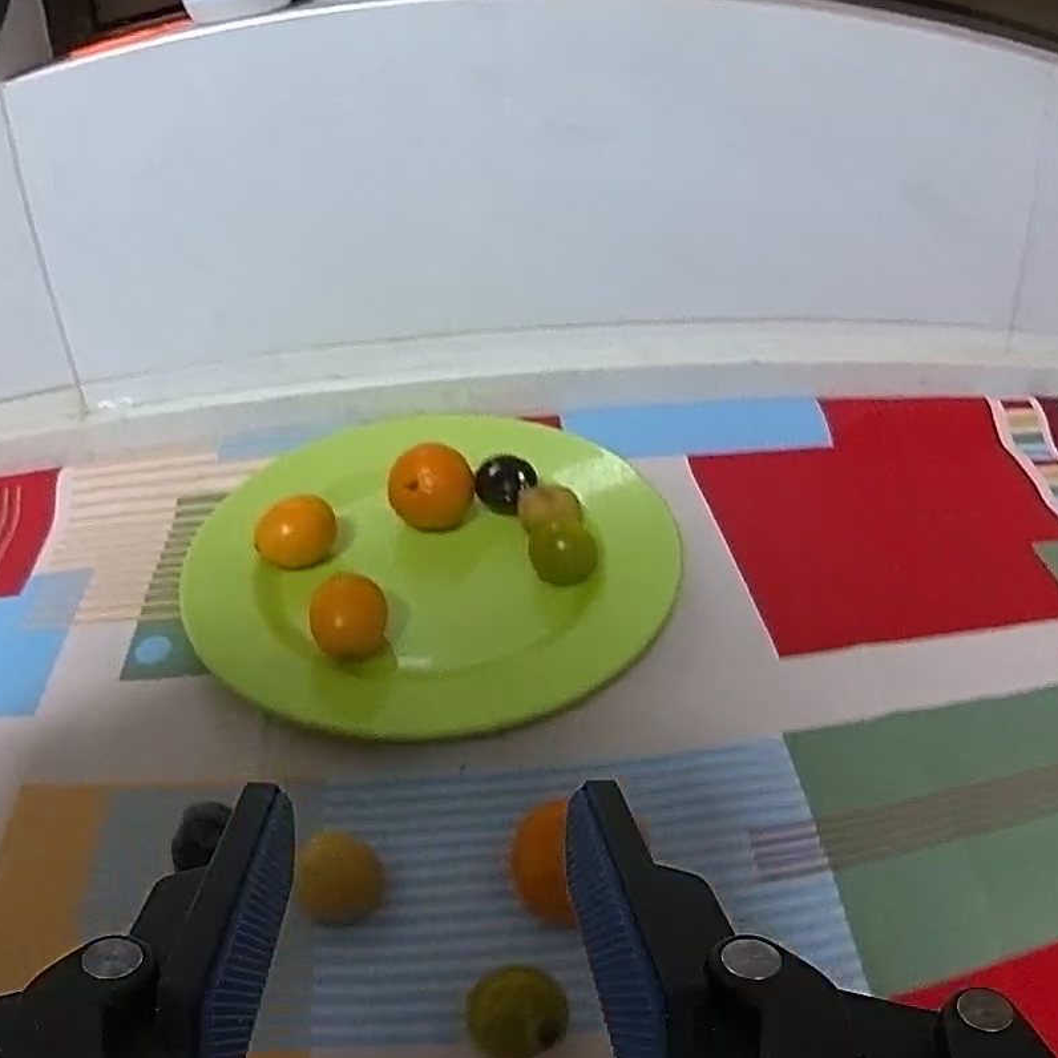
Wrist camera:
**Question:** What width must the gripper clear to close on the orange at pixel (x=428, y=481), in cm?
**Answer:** 3.9 cm wide.

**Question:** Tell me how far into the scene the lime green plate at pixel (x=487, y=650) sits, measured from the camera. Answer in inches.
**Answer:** Approximately 12.8 in.

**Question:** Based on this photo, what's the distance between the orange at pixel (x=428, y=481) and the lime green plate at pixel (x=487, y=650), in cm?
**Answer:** roughly 8.8 cm

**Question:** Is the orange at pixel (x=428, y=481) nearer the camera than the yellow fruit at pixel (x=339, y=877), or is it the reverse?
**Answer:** The yellow fruit.

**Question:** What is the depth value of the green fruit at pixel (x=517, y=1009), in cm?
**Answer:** Its depth is about 19.4 cm.

